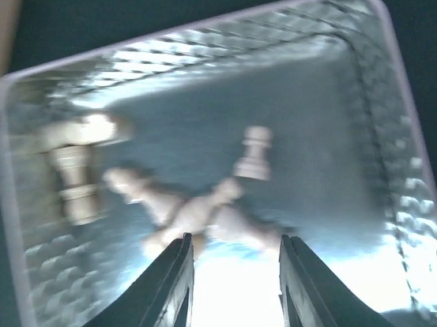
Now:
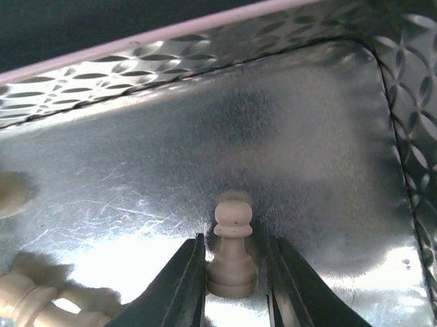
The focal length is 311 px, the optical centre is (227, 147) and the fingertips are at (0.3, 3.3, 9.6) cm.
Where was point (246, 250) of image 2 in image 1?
[264, 157]
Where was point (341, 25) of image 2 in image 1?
[325, 23]
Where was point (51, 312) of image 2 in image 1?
[150, 188]
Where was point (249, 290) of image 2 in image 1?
[265, 178]
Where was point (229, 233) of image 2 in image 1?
[253, 143]
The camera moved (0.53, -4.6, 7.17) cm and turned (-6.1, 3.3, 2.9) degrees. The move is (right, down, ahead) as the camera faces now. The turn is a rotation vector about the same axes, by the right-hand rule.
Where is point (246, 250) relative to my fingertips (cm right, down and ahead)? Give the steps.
Match in image 1: (264, 157)
Lens distortion: small
Without the rotation = (264, 157) rotated by (6.1, -3.3, -2.9) degrees = (246, 122)
Parallax in y = 122 - 250 = -128 px
Pixels from centre = 122 - 147 = -25 px
Depth = (focal length × move down - pixels from centre × move ahead) / parallax = (311 × (-4.6) - (-25) × 7.17) / (-128) = (-1430.6 - (-179.25)) / (-128) = -1251.35 / (-128) = 9.8 cm
Right of the camera = (x - centre x) × depth / focal length = (246 - 227) × 9.8 / 311 = 0.6 cm
Down from the camera = (y - centre y) × depth / focal length = (250 - 147) × 9.8 / 311 = 3.2 cm
Offset = (right, down, depth) - fingertips = (0.6, 3.2, 9.8) - (0.3, 3.3, 9.6) = (0.3, -0.1, 0.2) cm
Between the fingers? yes
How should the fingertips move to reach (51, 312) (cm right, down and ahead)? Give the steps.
Match in image 1: (150, 188)
Lens distortion: small
Without the rotation = (150, 188) rotated by (6.1, -3.3, -2.9) degrees = (133, 159)
Parallax in y = 159 - 312 = -153 px
Pixels from centre = 159 - 147 = 12 px
Depth = (focal length × move down - pixels from centre × move ahead) / parallax = (311 × (-4.6) - 12 × 7.17) / (-153) = (-1430.6 - 86.04) / (-153) = -1516.64 / (-153) = 9.9 cm
Right of the camera ≈ -5.7 cm
Down from the camera ≈ 5.4 cm
Offset = (right, down, depth) - fingertips = (-5.7, 5.4, 9.9) - (0.3, 3.3, 9.6) = (-6.0, 2.1, 0.3) cm
Between the fingers? no
